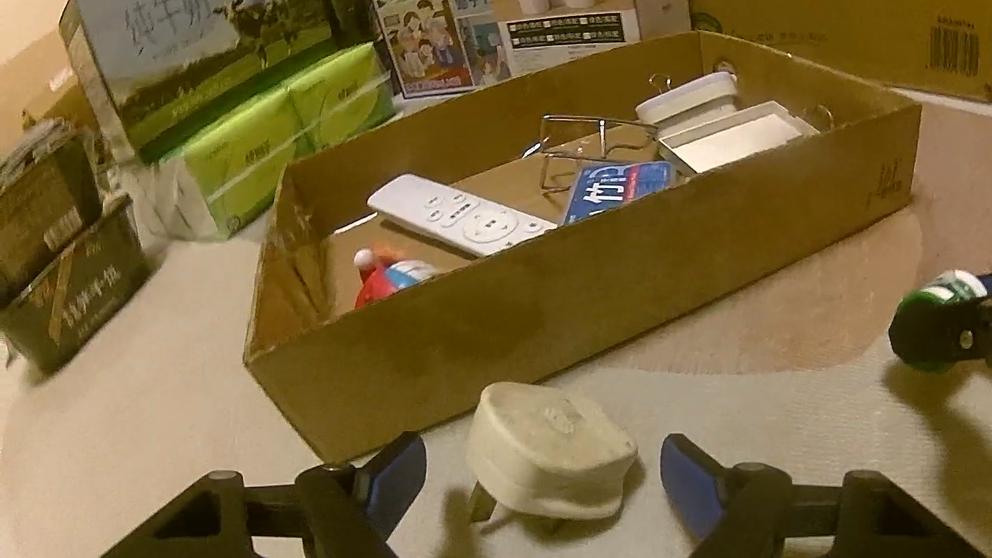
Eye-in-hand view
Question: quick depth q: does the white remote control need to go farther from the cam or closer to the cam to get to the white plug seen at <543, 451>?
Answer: closer

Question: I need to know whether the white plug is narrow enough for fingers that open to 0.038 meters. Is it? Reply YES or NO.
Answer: NO

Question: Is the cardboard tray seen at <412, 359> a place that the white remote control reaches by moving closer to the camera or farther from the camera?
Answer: closer

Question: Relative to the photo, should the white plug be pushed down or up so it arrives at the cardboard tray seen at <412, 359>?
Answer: up

